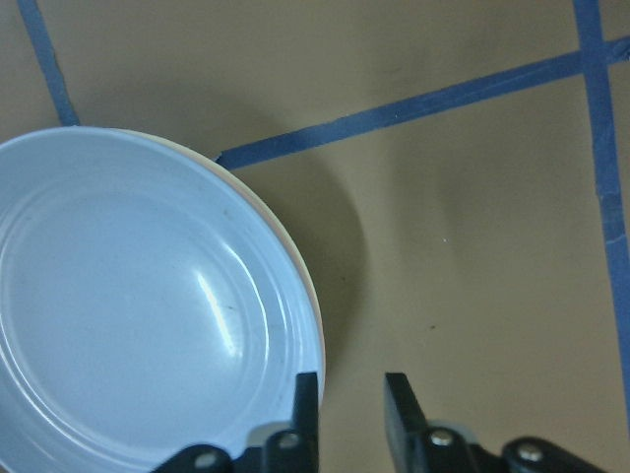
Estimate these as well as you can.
### I need to line up with the white plate at (160,324). How far sideways, in meters? Tell me briefly.
Best guess: 0.094 meters to the left.

### Determine if the end effector, advanced 0.2 meters along its pointing direction, would still be short of the white plate at (160,324). Yes or no?
no

